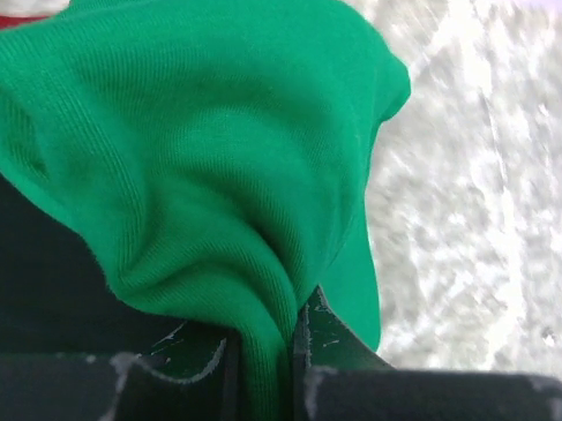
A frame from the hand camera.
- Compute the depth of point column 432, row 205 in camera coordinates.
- around 0.346 m
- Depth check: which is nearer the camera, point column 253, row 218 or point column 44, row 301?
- point column 253, row 218
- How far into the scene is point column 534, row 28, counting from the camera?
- around 0.386 m
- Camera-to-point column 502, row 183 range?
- around 0.362 m
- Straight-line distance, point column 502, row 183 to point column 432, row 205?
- around 0.069 m
